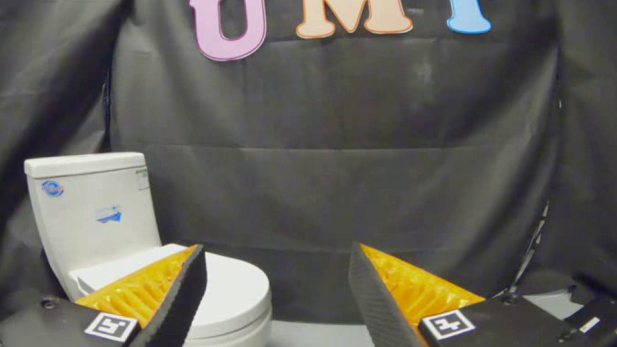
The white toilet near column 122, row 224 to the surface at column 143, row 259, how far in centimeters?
They're about 13.1 cm apart.

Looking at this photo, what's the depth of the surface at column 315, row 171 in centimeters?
The surface at column 315, row 171 sits about 92.9 cm away.

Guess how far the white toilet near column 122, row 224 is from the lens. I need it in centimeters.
Estimated at 72.3 cm.

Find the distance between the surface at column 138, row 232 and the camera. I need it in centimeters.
77.0 cm from the camera.

